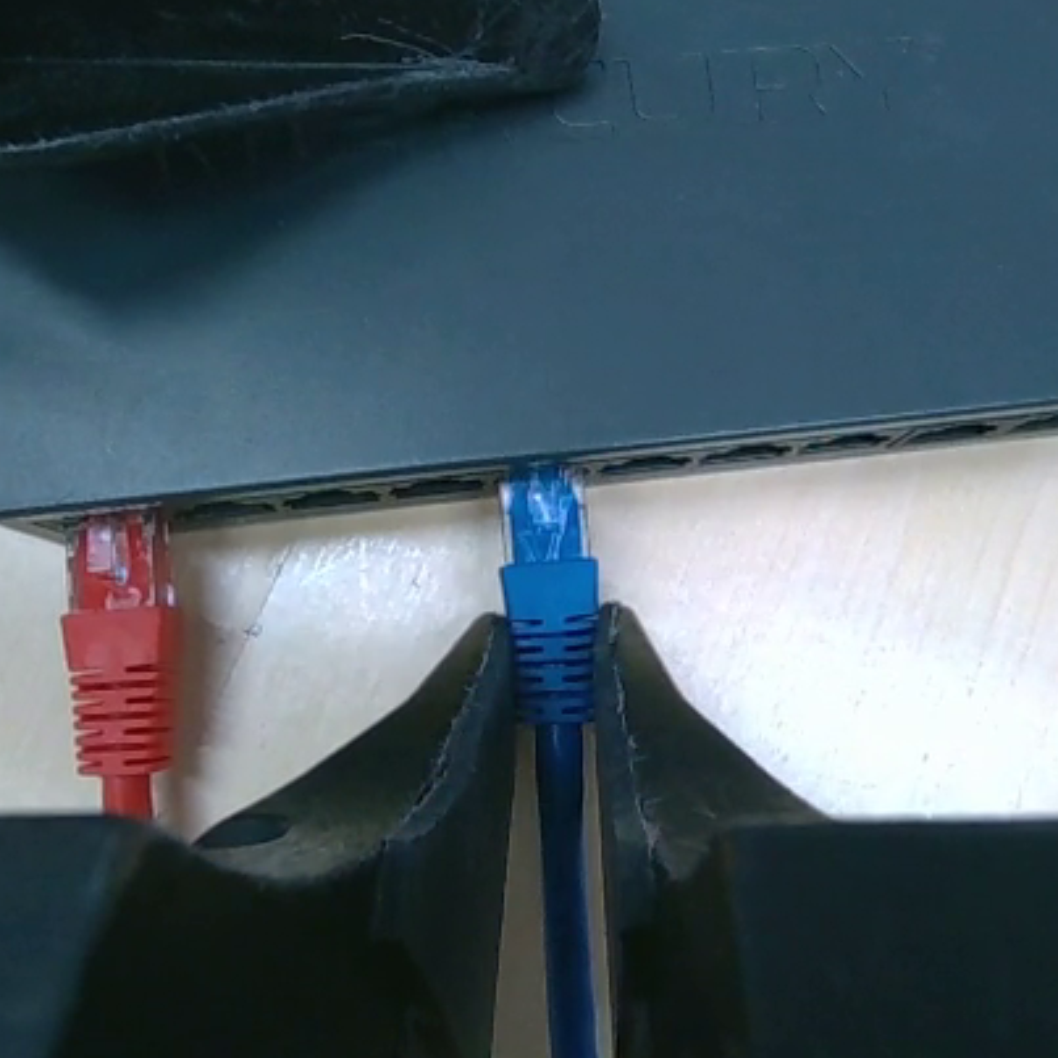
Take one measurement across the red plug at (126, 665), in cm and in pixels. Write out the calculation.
Actual size ≈ 1.3 cm
Edge pixels: (69, 665), (177, 665)
Size in pixels = 177 - 69 = 108 px
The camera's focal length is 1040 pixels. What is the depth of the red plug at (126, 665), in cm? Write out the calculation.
Depth = focal length · actual size / size in pixels = 1040 · 1.3 / 108 = 12.5 cm
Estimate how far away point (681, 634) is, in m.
0.152
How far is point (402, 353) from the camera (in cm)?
13.2
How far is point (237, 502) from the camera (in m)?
0.137
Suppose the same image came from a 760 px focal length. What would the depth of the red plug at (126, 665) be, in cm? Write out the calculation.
Depth = focal length · actual size / size in pixels = 760 · 1.3 / 108 = 9.1 cm
